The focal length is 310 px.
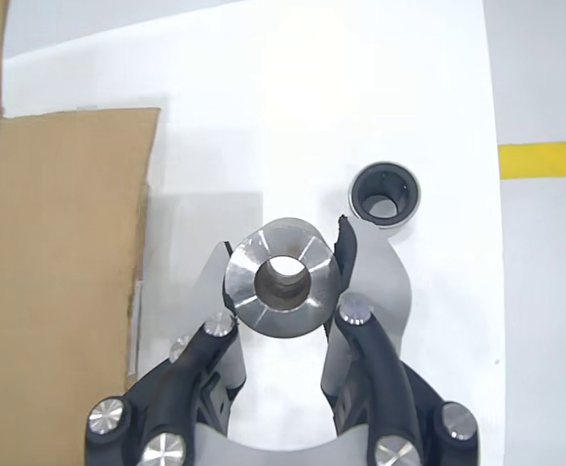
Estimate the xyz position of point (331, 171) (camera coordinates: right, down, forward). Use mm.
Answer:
(46, -61, 309)

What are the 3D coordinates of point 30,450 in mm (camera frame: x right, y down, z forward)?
(-150, 128, 170)

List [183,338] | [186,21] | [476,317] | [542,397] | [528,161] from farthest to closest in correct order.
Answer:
[528,161] → [542,397] → [186,21] → [476,317] → [183,338]

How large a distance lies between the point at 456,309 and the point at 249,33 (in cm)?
36.1

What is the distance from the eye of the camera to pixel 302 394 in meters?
0.288

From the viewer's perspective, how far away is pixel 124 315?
159 millimetres

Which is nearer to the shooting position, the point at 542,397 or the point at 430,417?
the point at 430,417

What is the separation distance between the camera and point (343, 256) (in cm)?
10.9

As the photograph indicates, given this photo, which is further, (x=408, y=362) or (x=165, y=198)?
(x=165, y=198)

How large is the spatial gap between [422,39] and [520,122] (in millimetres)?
748

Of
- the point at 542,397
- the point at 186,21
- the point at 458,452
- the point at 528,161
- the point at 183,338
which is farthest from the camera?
the point at 528,161

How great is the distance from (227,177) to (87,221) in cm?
17.8

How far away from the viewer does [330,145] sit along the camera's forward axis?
31.2 centimetres

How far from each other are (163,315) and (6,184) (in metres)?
0.190

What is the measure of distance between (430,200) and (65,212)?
0.281 metres

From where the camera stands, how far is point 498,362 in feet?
0.822

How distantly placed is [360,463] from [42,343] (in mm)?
197

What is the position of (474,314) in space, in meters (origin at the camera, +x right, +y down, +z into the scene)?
(0.167, 0.072, 0.260)

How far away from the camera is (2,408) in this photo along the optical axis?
0.584 feet

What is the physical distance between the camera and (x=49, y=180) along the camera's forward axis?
0.608ft

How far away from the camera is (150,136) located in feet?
0.573

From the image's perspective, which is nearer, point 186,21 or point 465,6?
point 465,6

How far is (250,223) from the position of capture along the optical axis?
0.325 metres
